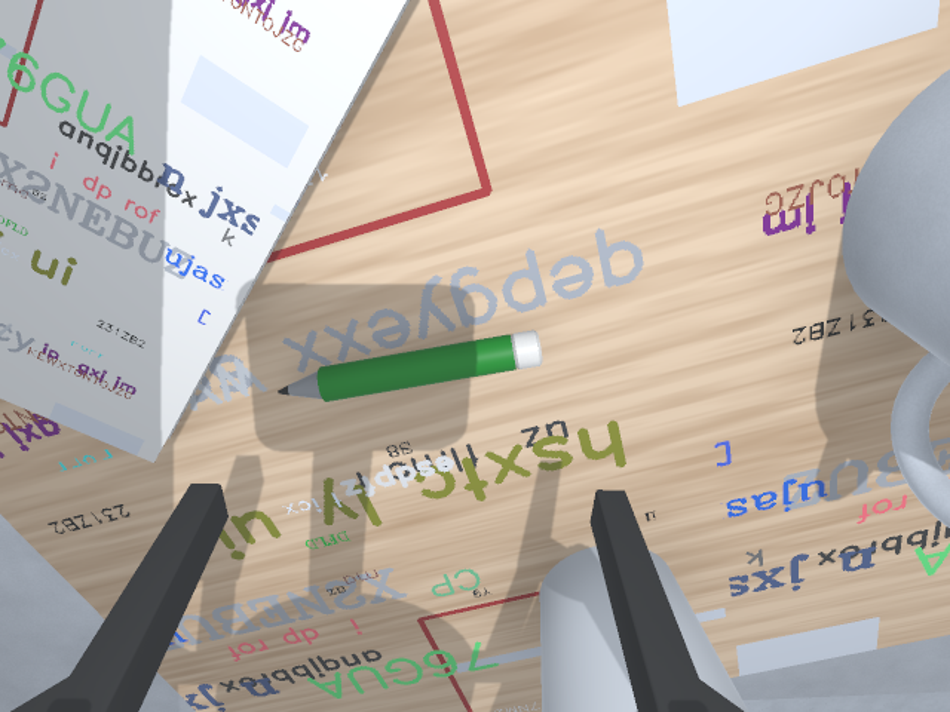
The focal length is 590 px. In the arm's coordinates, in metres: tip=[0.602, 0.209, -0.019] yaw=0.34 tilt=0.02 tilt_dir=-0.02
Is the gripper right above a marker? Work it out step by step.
Marker: pixel (420, 367)
Spot straight below the gripper: (420, 377)
Error right in the picture ≈ 0.001 m
Error up in the picture ≈ 0.010 m
Picture right, in the arm's axes = (cos(yaw), sin(yaw)) = (cos(0.34), sin(0.34)) = (0.943, 0.333)
Picture up, in the arm's axes = (-sin(yaw), cos(yaw)) = (-0.333, 0.943)
Move = error right * picture right + error up * picture up = 0.001 * (0.943, 0.333) + 0.010 * (-0.333, 0.943) = (-0.002, 0.010) m
Target = tip + move = (0.602, 0.209) + (-0.002, 0.010) = (0.600, 0.219) m
Distance to move = sqrt((-0.002)^2 + 0.010^2) = 0.010 m
Lined up (within 0.02 m)? 0.010 < 0.02, so yes
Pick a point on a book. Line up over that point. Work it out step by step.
Book: pixel (155, 187)
Spot straight below the gripper: (420, 377)
Error right in the picture ≈ -0.068 m
Error up in the picture ≈ 0.066 m
Picture right, in the arm's axes = (cos(yaw), sin(yaw)) = (cos(0.34), sin(0.34)) = (0.943, 0.333)
Picture up, in the arm's axes = (-sin(yaw), cos(yaw)) = (-0.333, 0.943)
Move = error right * picture right + error up * picture up = -0.068 * (0.943, 0.333) + 0.066 * (-0.333, 0.943) = (-0.086, 0.040) m
Target = tip + move = (0.602, 0.209) + (-0.086, 0.040) = (0.516, 0.249) m
Distance to move = sqrt((-0.086)^2 + 0.040^2) = 0.095 m
Lined up before moving (within 0.02 m)? 0.095 >= 0.02, so no
